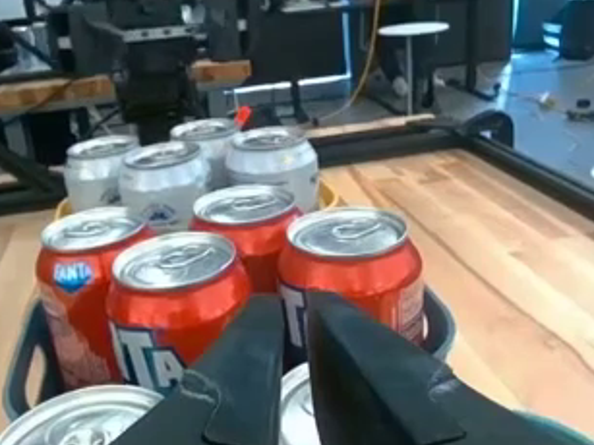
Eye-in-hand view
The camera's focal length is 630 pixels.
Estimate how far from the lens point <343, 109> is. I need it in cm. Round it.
About 407 centimetres.
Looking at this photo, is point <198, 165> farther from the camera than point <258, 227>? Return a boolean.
True
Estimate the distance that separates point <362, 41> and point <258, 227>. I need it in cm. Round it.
About 420 centimetres.
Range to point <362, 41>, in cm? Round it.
About 429 centimetres.
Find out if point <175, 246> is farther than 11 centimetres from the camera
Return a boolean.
True
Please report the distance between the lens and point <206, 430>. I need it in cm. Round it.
About 6 centimetres.
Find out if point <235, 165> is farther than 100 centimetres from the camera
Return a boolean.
False
